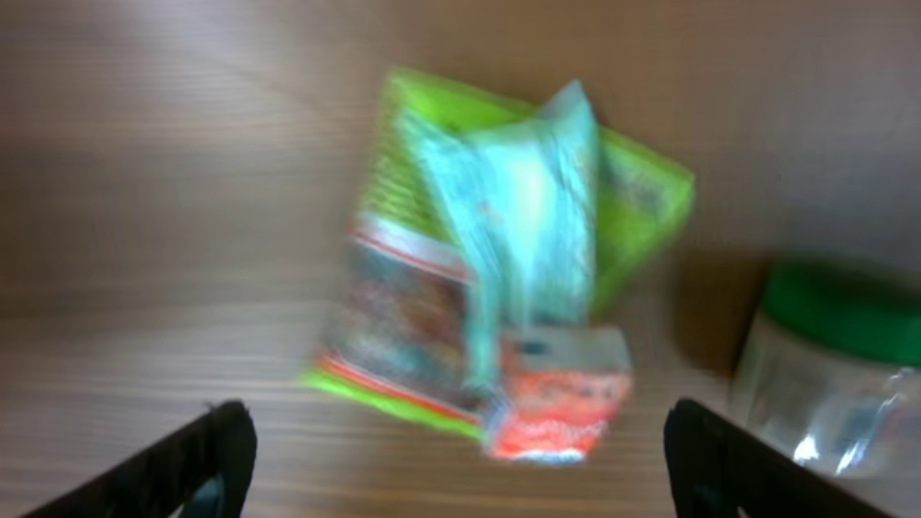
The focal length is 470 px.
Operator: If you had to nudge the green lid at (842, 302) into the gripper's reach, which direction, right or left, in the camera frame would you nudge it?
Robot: left
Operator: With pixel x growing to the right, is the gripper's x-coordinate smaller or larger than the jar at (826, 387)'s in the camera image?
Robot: smaller
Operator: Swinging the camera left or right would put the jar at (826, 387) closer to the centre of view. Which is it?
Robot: right
